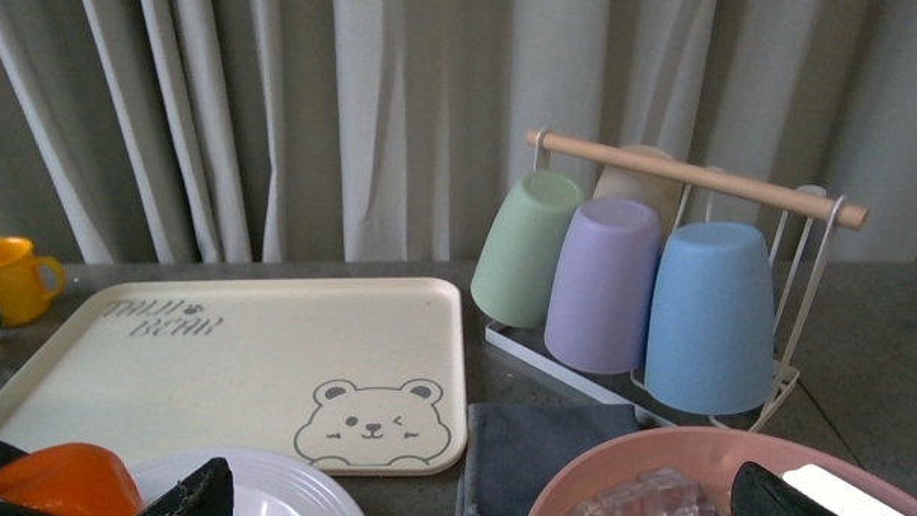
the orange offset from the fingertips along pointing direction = 10.0 centimetres
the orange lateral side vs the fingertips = left
